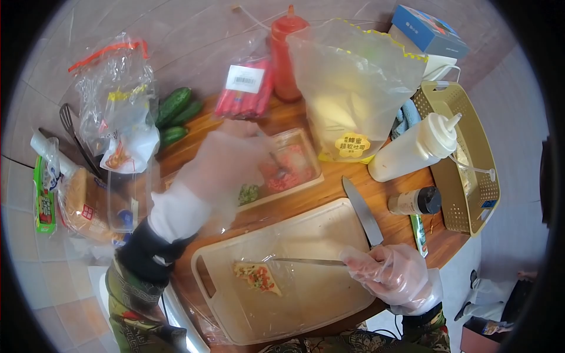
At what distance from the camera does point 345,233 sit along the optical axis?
30.0 centimetres

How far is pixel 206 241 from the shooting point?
0.996 ft

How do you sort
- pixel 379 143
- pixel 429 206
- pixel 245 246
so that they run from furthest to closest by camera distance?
pixel 245 246, pixel 379 143, pixel 429 206

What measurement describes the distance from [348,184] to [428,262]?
0.286 m

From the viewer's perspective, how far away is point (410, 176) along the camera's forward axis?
317mm

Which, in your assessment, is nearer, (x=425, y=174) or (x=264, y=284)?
(x=264, y=284)

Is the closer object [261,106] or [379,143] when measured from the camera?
[379,143]

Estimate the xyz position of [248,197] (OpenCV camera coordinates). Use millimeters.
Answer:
(-49, 27, 301)

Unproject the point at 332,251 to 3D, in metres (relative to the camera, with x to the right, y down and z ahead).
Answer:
(0.097, 0.123, 0.294)

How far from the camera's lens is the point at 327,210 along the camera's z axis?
1.016ft

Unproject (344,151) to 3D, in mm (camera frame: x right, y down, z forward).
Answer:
(107, -48, 274)

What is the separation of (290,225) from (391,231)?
20.5cm

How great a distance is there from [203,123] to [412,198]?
1.369 feet

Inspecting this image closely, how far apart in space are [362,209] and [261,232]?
7.41 inches

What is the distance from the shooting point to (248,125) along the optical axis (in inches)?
8.77

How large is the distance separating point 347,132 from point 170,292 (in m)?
0.442

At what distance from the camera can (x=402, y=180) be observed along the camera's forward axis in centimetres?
31.5

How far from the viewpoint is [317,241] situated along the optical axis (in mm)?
301

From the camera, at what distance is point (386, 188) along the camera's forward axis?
1.033ft

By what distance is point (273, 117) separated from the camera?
0.363m

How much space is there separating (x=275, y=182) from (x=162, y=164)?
0.248 m

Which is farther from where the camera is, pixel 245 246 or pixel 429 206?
pixel 245 246

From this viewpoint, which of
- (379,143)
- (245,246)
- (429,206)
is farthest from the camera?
(245,246)
